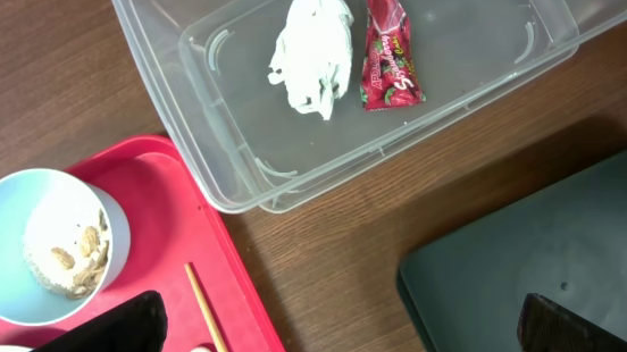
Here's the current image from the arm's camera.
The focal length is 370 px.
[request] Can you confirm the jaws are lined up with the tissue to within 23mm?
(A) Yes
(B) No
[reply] B
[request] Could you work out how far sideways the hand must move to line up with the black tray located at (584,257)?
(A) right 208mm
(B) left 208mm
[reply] A
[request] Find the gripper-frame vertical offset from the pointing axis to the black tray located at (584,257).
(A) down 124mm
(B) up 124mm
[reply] A
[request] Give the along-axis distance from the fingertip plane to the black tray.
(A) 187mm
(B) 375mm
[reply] A
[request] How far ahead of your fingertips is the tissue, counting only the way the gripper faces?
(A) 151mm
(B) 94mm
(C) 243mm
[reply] C
